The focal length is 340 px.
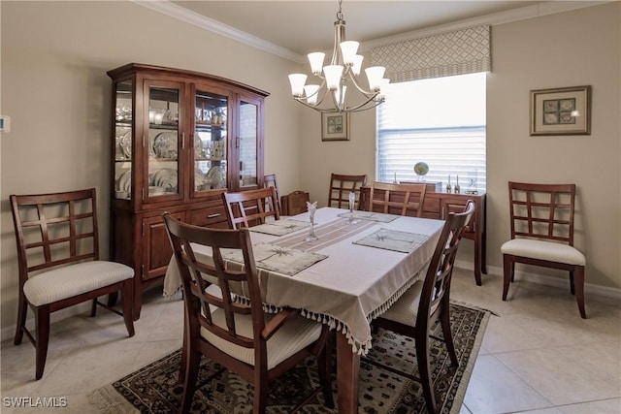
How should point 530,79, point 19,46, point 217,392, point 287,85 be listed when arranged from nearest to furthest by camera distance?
point 217,392, point 19,46, point 530,79, point 287,85

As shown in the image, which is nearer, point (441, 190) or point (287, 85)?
point (441, 190)

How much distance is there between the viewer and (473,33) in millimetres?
3461

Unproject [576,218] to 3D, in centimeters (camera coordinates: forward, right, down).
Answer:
(312, 241, 11)

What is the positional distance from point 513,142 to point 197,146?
119 inches

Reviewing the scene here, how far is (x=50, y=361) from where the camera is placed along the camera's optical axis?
80.9 inches

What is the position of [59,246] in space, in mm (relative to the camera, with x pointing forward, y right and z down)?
(2551, -1861, 295)

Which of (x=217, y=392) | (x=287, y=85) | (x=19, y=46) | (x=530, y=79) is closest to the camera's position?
(x=217, y=392)

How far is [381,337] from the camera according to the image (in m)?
2.31

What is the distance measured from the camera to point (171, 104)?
2.77 metres

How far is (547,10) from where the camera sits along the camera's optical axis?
311 cm

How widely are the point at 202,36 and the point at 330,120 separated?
1.83m

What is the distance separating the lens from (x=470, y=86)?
362 cm

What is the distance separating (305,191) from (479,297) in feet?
8.70

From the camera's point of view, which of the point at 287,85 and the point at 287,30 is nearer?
the point at 287,30

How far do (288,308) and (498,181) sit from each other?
3.00 m

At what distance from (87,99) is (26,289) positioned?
57.2 inches

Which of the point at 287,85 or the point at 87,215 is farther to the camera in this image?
the point at 287,85

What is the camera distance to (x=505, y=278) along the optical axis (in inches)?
115

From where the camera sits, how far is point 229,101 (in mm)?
3172

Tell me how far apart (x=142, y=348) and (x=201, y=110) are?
194 cm

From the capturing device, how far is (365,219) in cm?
254

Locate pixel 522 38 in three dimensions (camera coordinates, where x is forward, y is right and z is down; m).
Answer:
(3.28, 2.02, -1.61)
